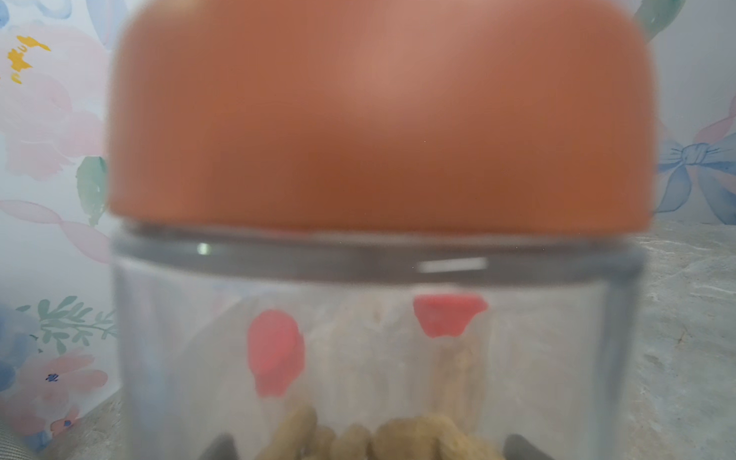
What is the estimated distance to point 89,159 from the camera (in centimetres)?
46.6

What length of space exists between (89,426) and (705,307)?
2.481 feet

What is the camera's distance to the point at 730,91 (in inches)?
17.85

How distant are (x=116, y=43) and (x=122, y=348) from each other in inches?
15.91

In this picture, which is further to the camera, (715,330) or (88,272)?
(88,272)

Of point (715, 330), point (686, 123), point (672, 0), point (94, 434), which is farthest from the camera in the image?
point (686, 123)

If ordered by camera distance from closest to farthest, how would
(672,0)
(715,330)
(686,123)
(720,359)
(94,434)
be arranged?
(720,359) → (715,330) → (94,434) → (672,0) → (686,123)

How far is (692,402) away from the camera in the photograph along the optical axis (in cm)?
27.8

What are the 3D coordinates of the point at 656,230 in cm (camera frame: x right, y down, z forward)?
(41.0, 0.3, 48.0)

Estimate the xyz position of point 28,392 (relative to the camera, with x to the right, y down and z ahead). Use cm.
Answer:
(-45.8, 20.6, 43.2)

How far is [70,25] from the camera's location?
0.445 meters

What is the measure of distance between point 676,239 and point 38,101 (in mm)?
843

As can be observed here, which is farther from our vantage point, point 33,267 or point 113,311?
point 113,311

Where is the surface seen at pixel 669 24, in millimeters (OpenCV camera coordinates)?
(394, -248, 462)

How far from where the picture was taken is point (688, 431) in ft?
0.854

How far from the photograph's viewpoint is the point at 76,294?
0.463 m

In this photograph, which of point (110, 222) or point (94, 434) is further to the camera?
point (110, 222)

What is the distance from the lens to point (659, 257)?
43.5 cm

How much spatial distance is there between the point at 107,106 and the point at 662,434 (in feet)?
2.323

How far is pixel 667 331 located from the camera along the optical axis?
34.1cm

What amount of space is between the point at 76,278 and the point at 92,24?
31.9 centimetres

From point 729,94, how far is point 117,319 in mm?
886

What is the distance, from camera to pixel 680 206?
52.4cm
